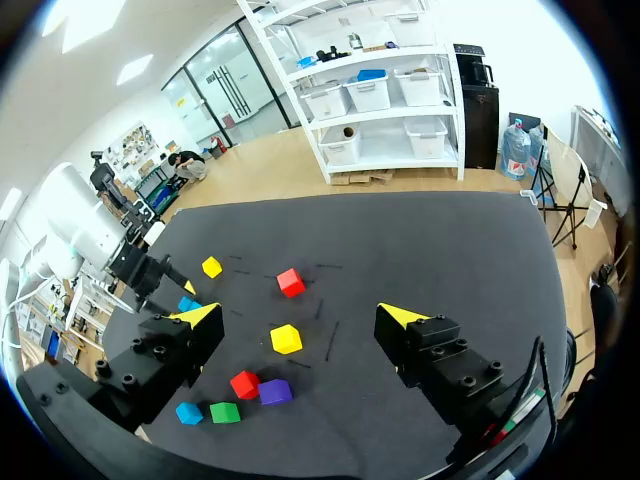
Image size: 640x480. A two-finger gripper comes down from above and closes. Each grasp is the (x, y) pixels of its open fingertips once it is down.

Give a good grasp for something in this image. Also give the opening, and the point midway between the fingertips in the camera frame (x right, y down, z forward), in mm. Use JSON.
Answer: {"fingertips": [[270, 410], [291, 376]], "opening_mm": 60, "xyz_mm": [-33, 211, 217]}

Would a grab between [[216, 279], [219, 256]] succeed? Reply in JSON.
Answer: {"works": true}

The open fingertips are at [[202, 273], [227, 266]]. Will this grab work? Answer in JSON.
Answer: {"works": false, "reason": "blocked"}

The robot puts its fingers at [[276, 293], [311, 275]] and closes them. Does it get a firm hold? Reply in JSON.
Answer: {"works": true}

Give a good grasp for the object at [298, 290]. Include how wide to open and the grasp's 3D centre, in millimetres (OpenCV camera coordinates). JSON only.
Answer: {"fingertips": [[279, 293], [308, 277]], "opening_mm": 54, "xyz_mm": [-20, 85, 333]}

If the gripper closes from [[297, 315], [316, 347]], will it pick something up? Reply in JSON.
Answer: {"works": false, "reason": "slips"}

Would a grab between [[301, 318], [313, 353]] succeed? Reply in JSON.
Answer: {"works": false, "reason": "slips"}

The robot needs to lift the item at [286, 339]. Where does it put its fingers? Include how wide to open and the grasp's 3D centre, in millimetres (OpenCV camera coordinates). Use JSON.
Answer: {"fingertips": [[284, 364], [292, 319]], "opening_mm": 71, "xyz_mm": [-26, 153, 269]}

